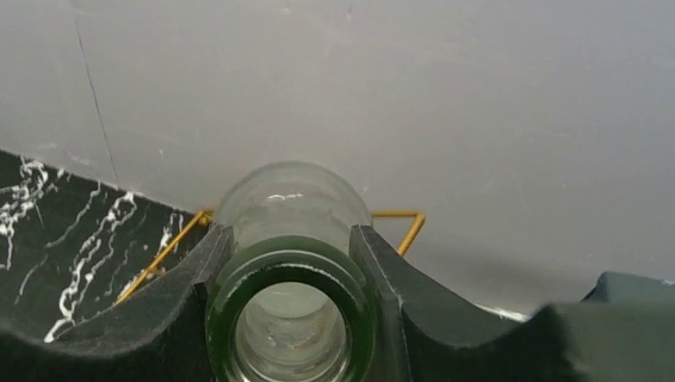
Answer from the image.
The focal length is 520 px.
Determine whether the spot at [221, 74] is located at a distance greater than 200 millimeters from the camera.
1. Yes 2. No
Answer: 1
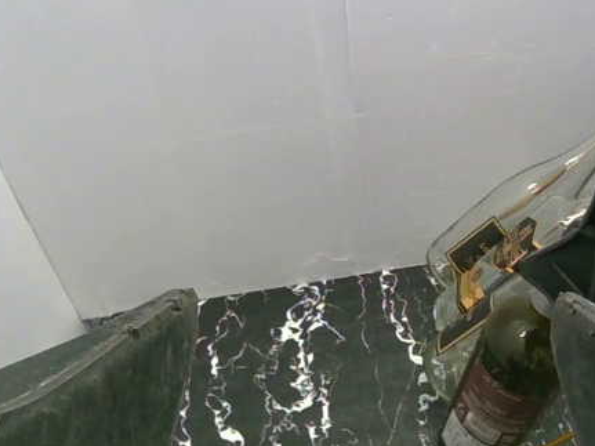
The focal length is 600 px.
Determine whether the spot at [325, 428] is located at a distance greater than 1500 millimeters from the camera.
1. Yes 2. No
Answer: 2
